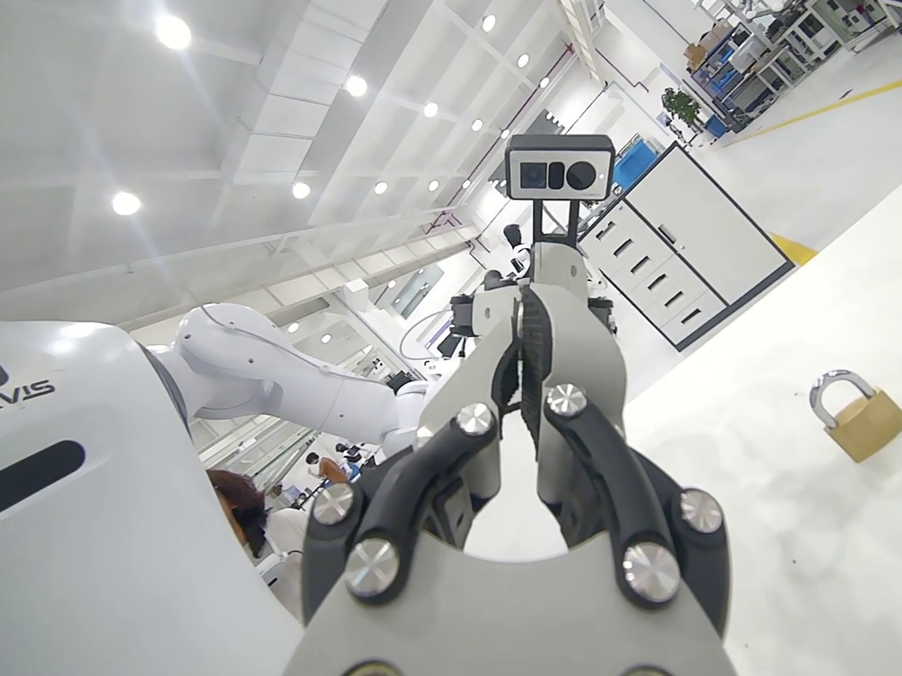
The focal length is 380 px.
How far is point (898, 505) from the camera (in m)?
0.20
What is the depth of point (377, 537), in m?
0.07
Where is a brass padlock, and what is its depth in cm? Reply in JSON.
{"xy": [872, 418], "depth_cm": 22.5}
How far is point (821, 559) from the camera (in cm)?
21.1
